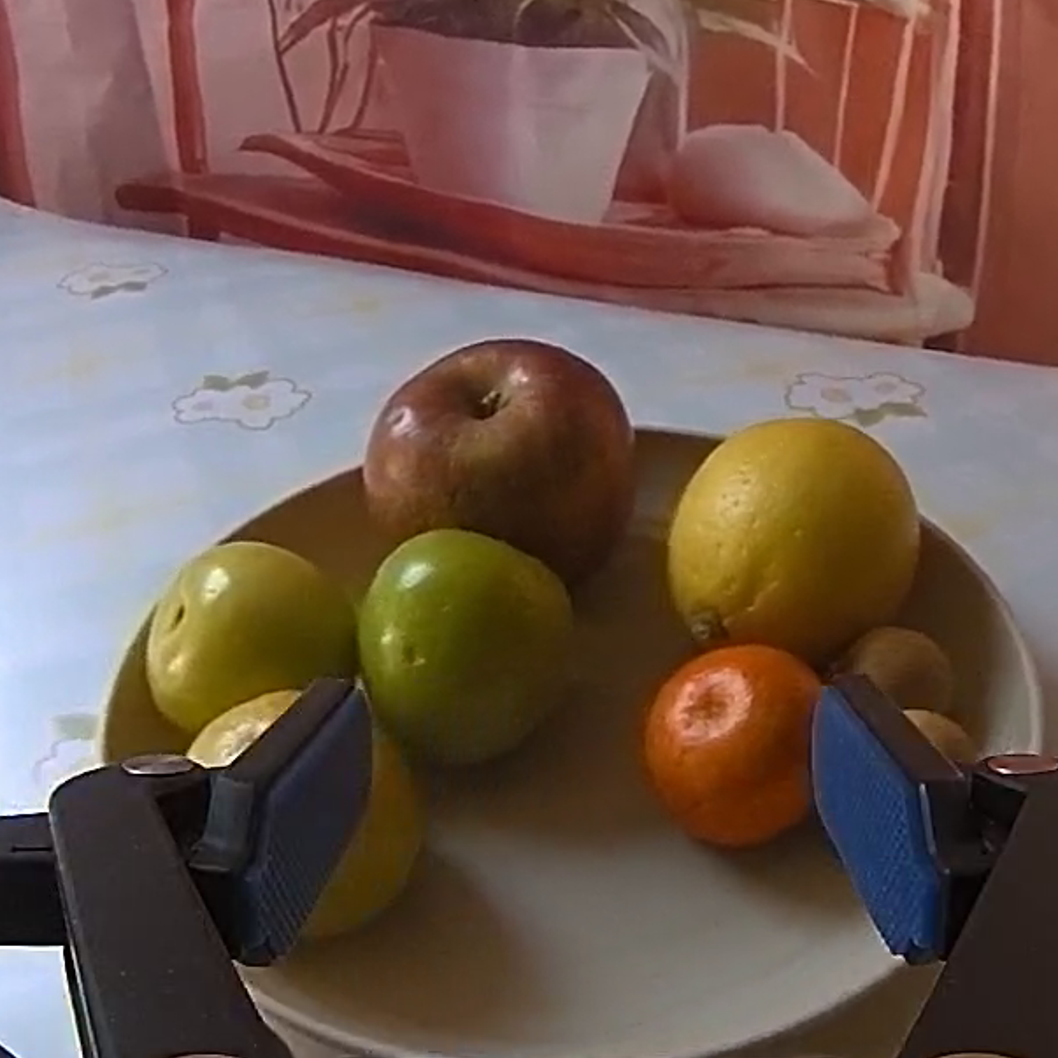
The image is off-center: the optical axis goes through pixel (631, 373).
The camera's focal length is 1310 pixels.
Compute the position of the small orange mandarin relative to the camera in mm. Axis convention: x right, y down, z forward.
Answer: (24, 64, 237)
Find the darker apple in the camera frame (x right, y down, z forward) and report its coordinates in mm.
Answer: (-18, 11, 292)
